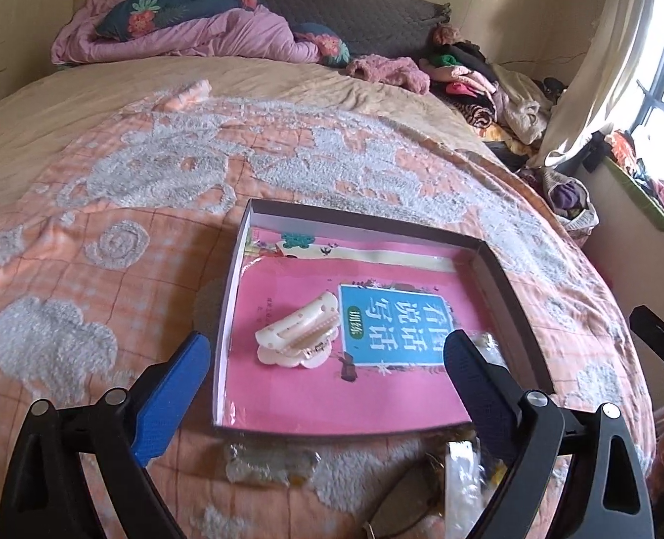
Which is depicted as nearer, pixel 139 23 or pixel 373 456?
pixel 373 456

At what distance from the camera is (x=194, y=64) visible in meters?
0.872

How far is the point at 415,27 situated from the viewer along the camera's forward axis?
1.447 meters

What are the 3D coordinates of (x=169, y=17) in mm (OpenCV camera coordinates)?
(-686, -1057, 811)

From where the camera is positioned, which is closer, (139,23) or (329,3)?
(139,23)

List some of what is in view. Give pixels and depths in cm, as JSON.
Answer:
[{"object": "shallow box", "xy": [498, 289], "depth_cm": 33.3}, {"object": "pink blanket", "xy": [187, 32], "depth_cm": 90.8}]

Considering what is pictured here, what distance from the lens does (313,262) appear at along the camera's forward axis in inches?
12.27

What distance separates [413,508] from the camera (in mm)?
172

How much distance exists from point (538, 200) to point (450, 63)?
48.00 inches

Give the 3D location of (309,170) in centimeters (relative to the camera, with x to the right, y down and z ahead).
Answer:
(-3.3, -15.0, 44.6)

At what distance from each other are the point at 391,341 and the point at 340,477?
12.9 cm

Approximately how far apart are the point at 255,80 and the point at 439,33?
4.799 ft

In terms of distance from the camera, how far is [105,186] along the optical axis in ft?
1.017

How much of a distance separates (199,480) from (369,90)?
1.230 meters

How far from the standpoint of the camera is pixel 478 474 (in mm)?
175

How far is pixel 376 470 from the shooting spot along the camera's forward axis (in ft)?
0.630

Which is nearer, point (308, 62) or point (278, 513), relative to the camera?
point (278, 513)

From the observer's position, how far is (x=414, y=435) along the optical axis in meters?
0.215
